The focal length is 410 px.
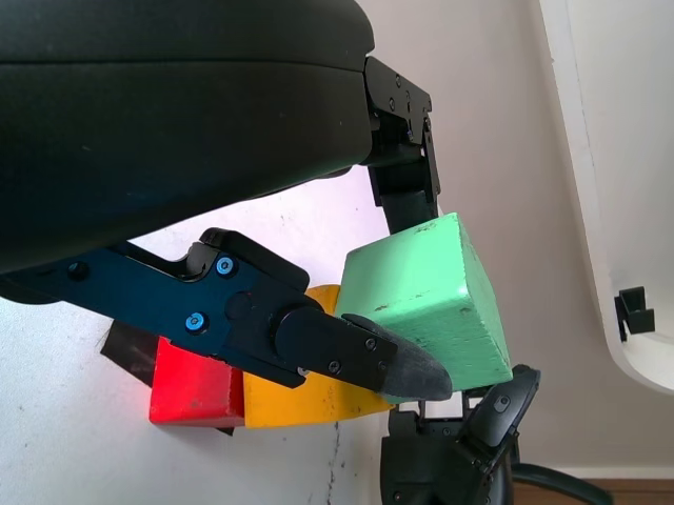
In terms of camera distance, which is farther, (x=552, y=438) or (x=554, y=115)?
(x=552, y=438)

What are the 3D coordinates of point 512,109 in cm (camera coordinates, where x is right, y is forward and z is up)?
(23.9, 55.6, 18.9)

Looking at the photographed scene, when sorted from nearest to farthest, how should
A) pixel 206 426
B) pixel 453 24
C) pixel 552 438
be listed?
pixel 206 426 < pixel 453 24 < pixel 552 438

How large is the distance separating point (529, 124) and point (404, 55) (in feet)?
0.643

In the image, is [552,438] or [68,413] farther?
[552,438]

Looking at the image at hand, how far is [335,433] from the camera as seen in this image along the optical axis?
0.920 ft

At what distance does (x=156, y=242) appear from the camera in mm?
193

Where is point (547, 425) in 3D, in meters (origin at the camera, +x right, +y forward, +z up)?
(0.557, 1.079, -0.464)

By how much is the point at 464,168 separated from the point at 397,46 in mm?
208

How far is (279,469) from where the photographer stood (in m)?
0.228

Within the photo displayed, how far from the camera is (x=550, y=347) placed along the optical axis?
87.5 cm

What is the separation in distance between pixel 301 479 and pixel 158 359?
0.122m

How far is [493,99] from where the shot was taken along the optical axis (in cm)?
55.2

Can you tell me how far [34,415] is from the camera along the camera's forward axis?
5.38 inches

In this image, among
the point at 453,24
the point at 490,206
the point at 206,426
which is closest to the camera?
the point at 206,426

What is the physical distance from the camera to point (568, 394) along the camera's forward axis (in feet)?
3.168

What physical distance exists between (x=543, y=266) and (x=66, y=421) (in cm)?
75.3

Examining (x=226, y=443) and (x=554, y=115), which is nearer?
(x=226, y=443)

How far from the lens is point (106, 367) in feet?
0.529

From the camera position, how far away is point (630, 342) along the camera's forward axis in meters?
0.798

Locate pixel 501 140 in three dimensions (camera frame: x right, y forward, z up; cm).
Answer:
(23.8, 58.9, 15.6)

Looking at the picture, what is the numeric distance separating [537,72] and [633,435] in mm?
996

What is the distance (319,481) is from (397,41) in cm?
50.1
